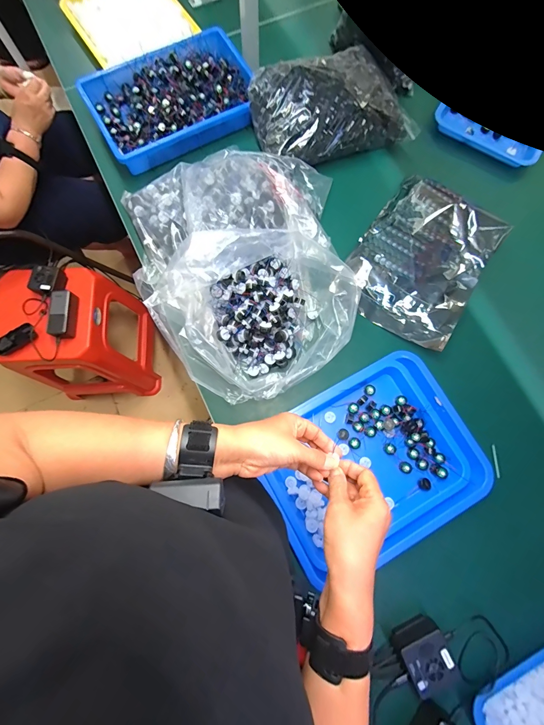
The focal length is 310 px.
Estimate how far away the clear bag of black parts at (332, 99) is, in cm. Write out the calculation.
Edge pixels: (253, 127), (393, 89)
Actual span ≈ 33.2 cm
Span in pixels = √((393 - 253)² + (127 - 89)²) = 145 px
Distance = focal length × actual span / span in pixels = 310 × 33.2 / 145 = 71.0 cm
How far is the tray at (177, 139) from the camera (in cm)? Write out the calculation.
Edge pixels: (100, 132), (249, 67)
Actual span ≈ 37.8 cm
Span in pixels = √((249 - 100)² + (132 - 67)²) = 163 px
Distance = focal length × actual span / span in pixels = 310 × 37.8 / 163 = 71.9 cm
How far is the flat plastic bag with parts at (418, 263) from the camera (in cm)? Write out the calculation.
Edge pixels: (456, 194), (381, 328)
Actual span ≈ 31.9 cm
Span in pixels = √((456 - 381)² + (328 - 194)²) = 154 px
Distance = focal length × actual span / span in pixels = 310 × 31.9 / 154 = 64.2 cm
